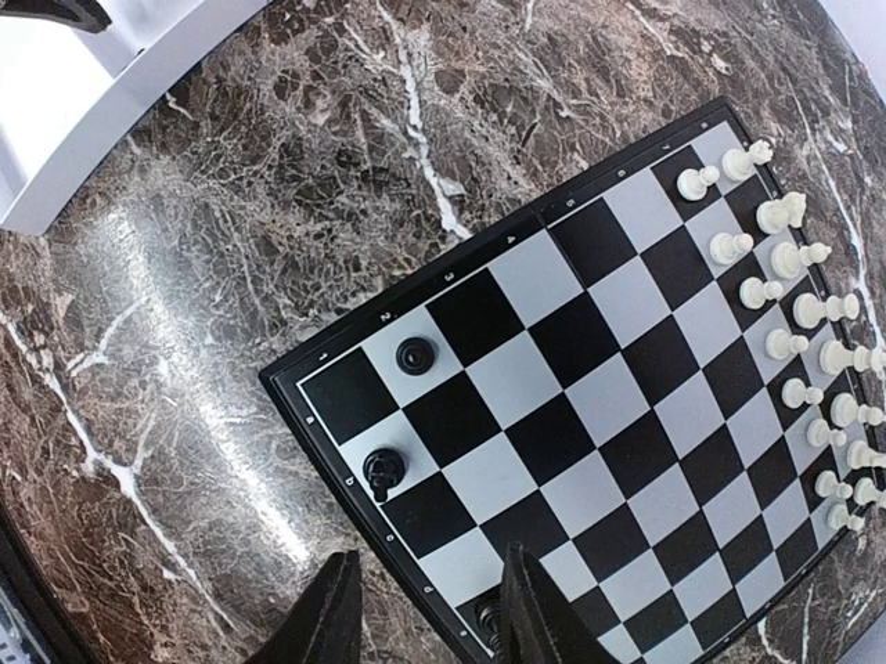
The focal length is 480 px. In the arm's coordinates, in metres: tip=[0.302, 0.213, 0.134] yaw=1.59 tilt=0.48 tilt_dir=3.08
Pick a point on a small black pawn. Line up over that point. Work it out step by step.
Small black pawn: pixel (382, 466)
Spot straight below the gripper: (421, 463)
Gap right in the image ≈ -0.016 m
Gap up in the image ≈ -0.001 m
Image right, in the arm's axes = (cos(yaw), sin(yaw)) = (cos(1.59), sin(1.59)) = (-0.019, 1.000)
Image up, in the arm's axes = (-sin(yaw), cos(yaw)) = (-1.000, -0.019)
Move = gap right × image right + gap up × image up = -0.016 × (-0.019, 1.000) + (-0.001) × (-1.000, -0.019) = (0.001, -0.016) m
New position = tip + move = (0.302, 0.213) + (0.001, -0.016) = (0.303, 0.197) m
Distance to move = √(0.001² + (-0.016)²) = 0.016 m
Lined up before moving (within 0.02 m)? 0.016 < 0.02, so yes
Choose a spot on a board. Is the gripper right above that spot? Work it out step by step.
Board: pixel (598, 421)
Spot straight below the gripper: (421, 463)
Gap right in the image ≈ 0.079 m
Gap up in the image ≈ 0.016 m
Image right, in the arm's axes = (cos(yaw), sin(yaw)) = (cos(1.59), sin(1.59)) = (-0.019, 1.000)
Image up, in the arm's axes = (-sin(yaw), cos(yaw)) = (-1.000, -0.019)
Move = gap right × image right + gap up × image up = 0.079 × (-0.019, 1.000) + 0.016 × (-1.000, -0.019) = (-0.018, 0.079) m
New position = tip + move = (0.302, 0.213) + (-0.018, 0.079) = (0.284, 0.292) m
Distance to move = √((-0.018)² + 0.079²) = 0.081 m
Lined up (within 0.02 m)? 0.081 ≥ 0.02, so no
